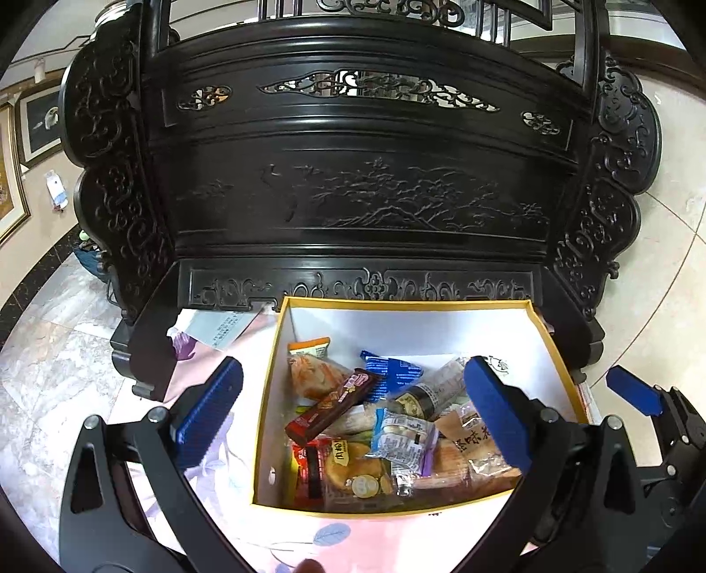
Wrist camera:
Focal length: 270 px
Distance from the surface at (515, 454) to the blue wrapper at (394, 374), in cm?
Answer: Roughly 25.6 cm.
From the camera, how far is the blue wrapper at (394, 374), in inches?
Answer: I'd estimate 12.3 in.
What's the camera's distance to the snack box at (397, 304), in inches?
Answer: About 12.1 in.
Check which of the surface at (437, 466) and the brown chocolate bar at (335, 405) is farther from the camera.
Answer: The more distant is the brown chocolate bar at (335, 405).
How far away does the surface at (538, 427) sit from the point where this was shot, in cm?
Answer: Around 6.3 cm.
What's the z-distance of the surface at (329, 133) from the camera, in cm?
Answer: Approximately 27.3 cm.
